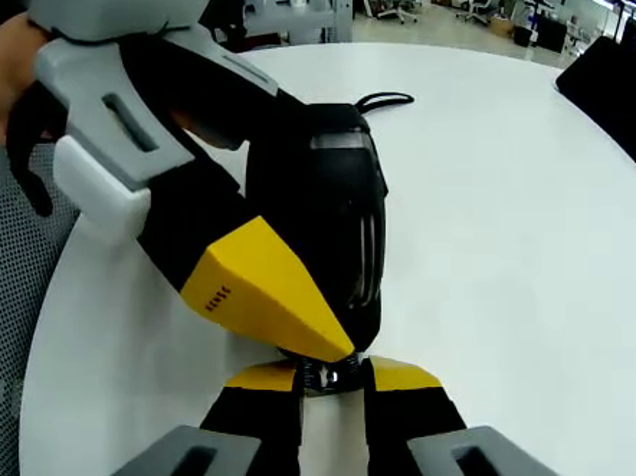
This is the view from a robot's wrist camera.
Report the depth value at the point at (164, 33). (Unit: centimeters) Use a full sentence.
The point at (164, 33) has a depth from the camera of 9.5 cm.
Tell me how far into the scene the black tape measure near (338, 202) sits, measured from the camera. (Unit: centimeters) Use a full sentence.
In this image, the depth of the black tape measure near (338, 202) is roughly 8.4 cm.
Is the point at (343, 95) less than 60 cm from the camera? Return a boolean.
True
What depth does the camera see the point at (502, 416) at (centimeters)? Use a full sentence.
Seen from the camera, the point at (502, 416) lies at a depth of 10.3 cm.
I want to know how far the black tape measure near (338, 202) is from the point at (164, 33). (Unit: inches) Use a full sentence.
distance from the black tape measure near (338, 202) to the point at (164, 33) is roughly 4.1 in
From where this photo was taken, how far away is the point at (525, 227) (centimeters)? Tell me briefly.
The point at (525, 227) is at a depth of 16.7 cm.
